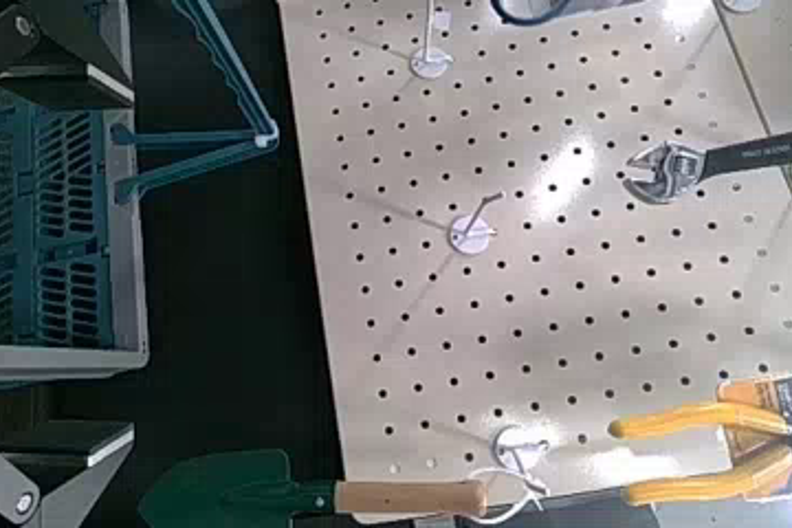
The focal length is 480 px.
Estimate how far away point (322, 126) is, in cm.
44.8
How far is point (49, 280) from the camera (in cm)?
33.9
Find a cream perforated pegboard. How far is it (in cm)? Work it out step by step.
Pixel: (625, 302)
Endpoints: (318, 262), (789, 197)
Apparent size = √((789 - 318)² + (262 - 197)²) = 475 px
Physical size ≈ 39.2 cm
Distance = focal length × physical size / apparent size = 480 × 39.2 / 475 = 39.6 cm
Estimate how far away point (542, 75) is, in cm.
43.4
